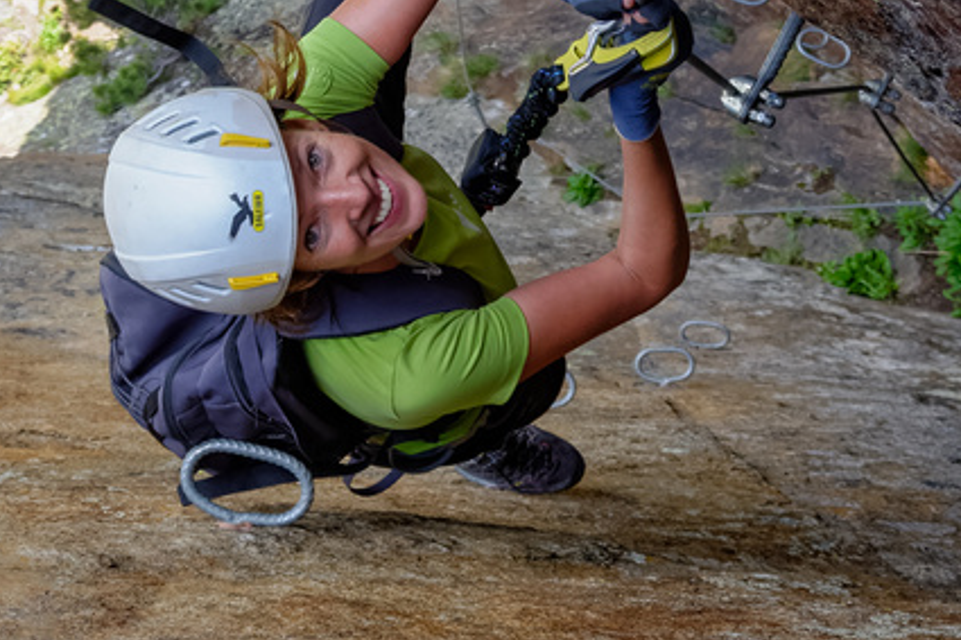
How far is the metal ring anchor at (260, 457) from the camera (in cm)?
393.2
